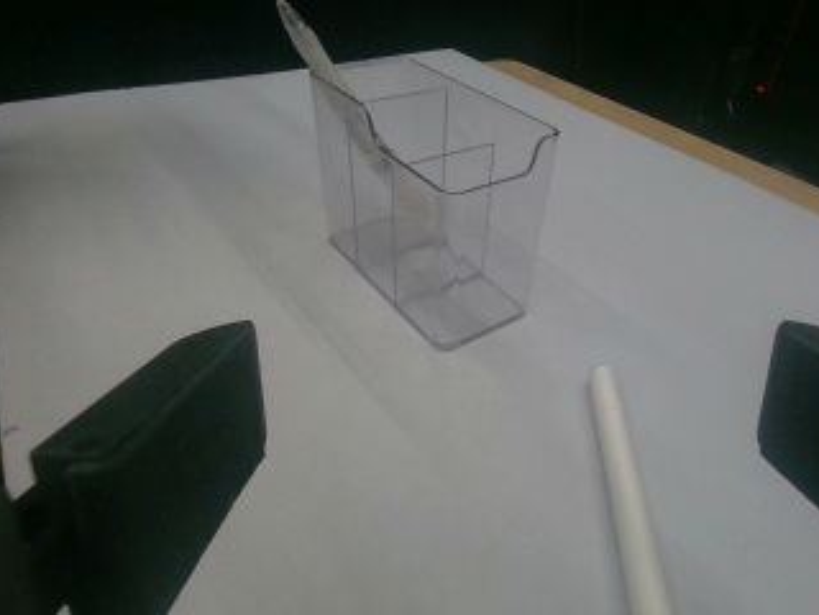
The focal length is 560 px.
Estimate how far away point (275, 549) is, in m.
0.191
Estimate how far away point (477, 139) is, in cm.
28.2
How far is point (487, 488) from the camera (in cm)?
21.7
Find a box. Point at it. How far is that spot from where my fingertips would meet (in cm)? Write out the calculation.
Where the fingertips would meet: pixel (494, 339), depth ≈ 11.2 cm
Box: pixel (438, 193), depth ≈ 22.1 cm
Forward = object depth − fingertip depth = 22.1 − 11.2 = 10.9 cm
Right of the fingertips ≈ -1.3 cm
Down from the fingertips ≈ -5.2 cm
Straight-line distance = √(forward² + right² + down²) = √(10.9² + (-1.3)² + (-5.2)²) = 12.1 cm
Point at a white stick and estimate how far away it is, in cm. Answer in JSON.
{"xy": [625, 500], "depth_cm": 20.6}
